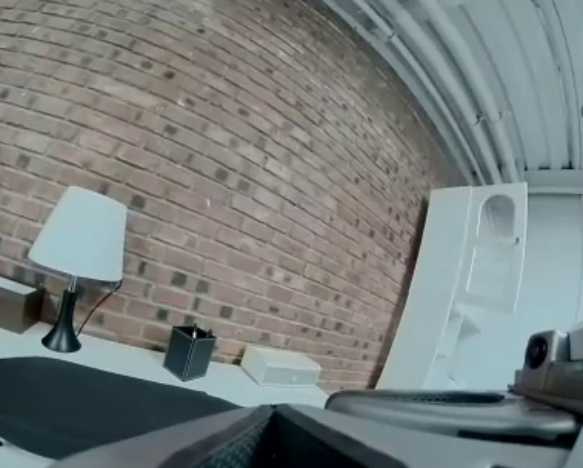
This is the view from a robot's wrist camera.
The surface at (183, 280): less than 40 cm from camera? Reply YES or NO.
Answer:
NO
How far back from the lens is the surface at (183, 94)? In cm, please.
Answer:
68.2 cm or so.
Depth comparison between the surface at (333, 148) and the surface at (396, 203): which is farther?
Answer:
The more distant is the surface at (396, 203).
Which is nearest the camera out of the surface at (316, 324) and the surface at (185, 276)?
Answer:
The surface at (185, 276) is in front.
Compute the depth of the surface at (297, 103) in camera coordinates. In cm, please.
Answer:
Roughly 92.5 cm.
What is the true 3D distance from the surface at (297, 103) to the surface at (333, 148)? In cm, please.
Answer:
Best guess: 23.3 cm.
